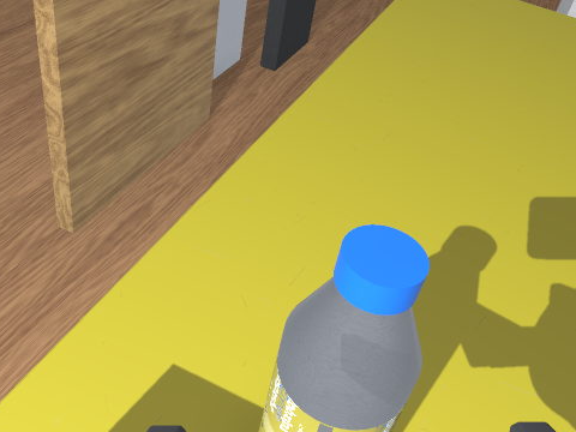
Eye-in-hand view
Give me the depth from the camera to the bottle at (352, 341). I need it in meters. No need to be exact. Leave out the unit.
0.21
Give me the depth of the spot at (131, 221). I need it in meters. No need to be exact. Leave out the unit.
1.54
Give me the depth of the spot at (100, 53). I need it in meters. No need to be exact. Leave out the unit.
1.29
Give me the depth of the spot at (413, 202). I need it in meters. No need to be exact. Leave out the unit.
0.49
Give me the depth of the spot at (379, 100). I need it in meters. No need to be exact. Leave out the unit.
0.61
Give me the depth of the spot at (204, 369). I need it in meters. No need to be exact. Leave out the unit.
0.34
